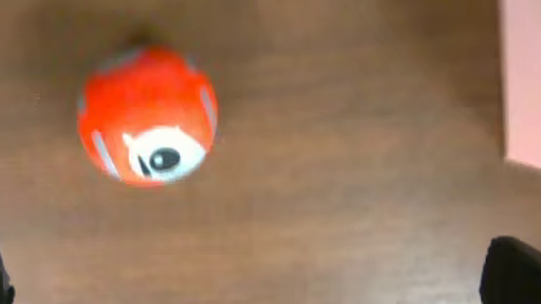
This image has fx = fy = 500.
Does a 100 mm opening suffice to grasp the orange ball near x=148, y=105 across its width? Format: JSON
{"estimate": true}
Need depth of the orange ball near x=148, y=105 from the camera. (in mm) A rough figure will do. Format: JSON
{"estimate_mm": 193}
